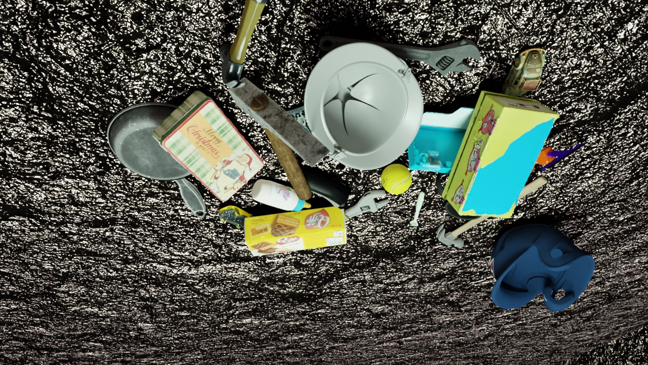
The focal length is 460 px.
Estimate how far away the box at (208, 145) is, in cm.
83.3
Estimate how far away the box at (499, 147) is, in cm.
85.3
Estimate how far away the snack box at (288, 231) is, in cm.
109.4
